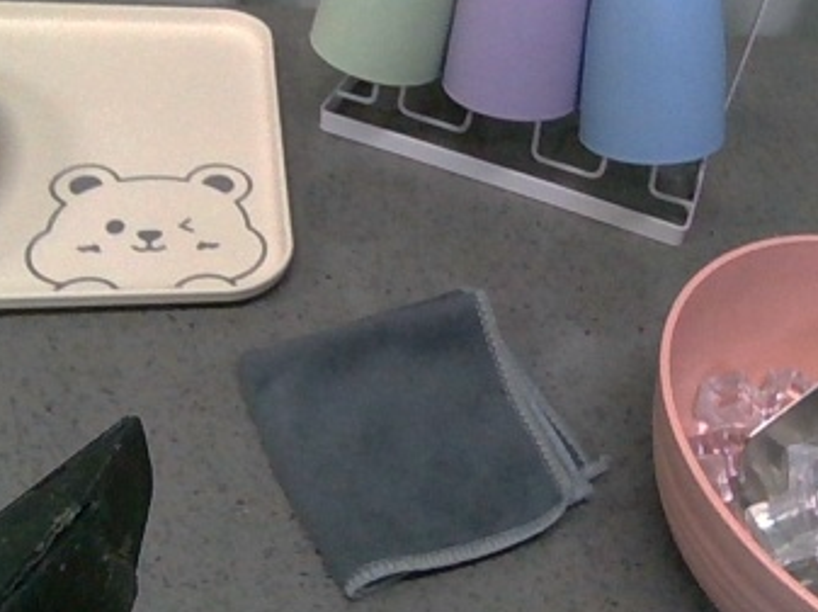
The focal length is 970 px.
How far away along the pointing direction is the grey cloth seen at column 416, row 428 from the gripper fingertips? [mm] Number only.
=> 243
How much lateral travel brings the tool tip in line with the grey cloth seen at column 416, row 428? [mm] Number only. Positive means right.
=> -24
